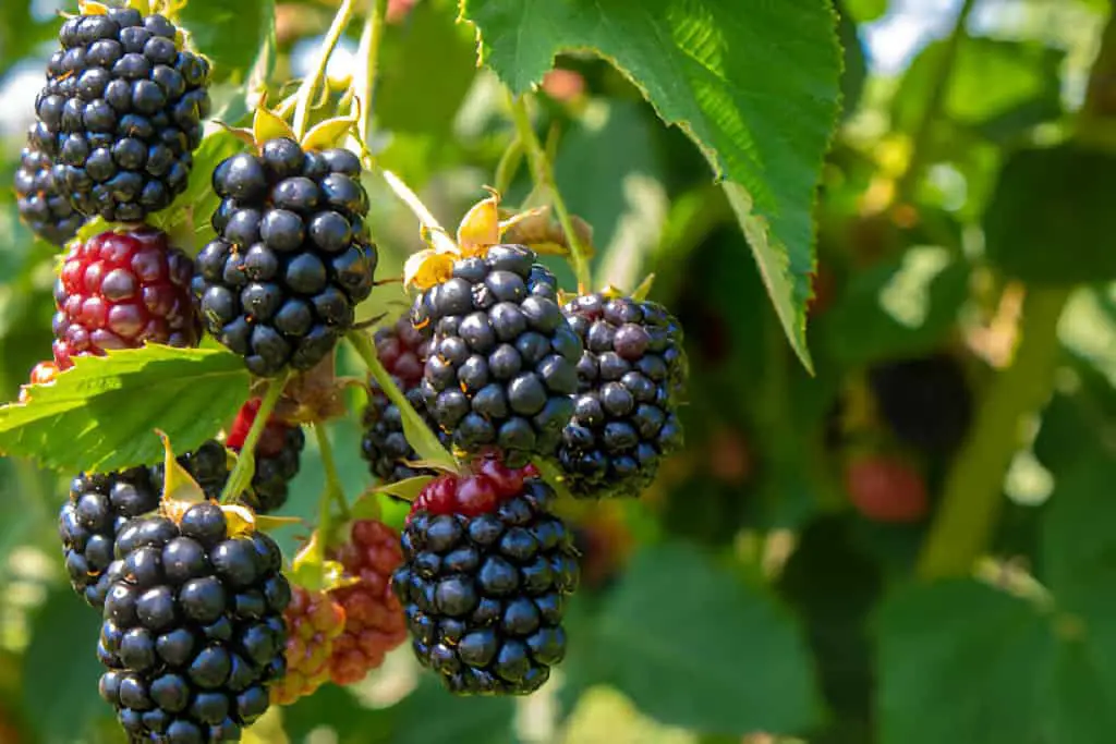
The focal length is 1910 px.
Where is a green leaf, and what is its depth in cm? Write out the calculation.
Position in the image: (704, 648)
Edges: (615, 590), (816, 719)
Span in pixels = √((816 - 615)² + (719 - 590)²) = 239 px
Real span ≈ 4.6 cm
Depth = focal length · real span / span in pixels = 1910 · 4.6 / 239 = 36.8 cm
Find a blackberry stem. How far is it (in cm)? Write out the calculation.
Position in the image: (553, 188)
Edges: (510, 95), (589, 291)
Span in pixels = √((589 - 510)² + (291 - 95)²) = 211 px
Real span ≈ 2.4 cm
Depth = focal length · real span / span in pixels = 1910 · 2.4 / 211 = 21.7 cm
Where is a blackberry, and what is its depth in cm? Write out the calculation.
Position in the image: (286, 254)
Edges: (266, 375), (301, 149)
Span in pixels = √((301 - 266)² + (375 - 149)²) = 229 px
Real span ≈ 2.3 cm
Depth = focal length · real span / span in pixels = 1910 · 2.3 / 229 = 19.2 cm
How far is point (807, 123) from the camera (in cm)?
20.7
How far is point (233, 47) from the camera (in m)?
0.241
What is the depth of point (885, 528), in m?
0.388
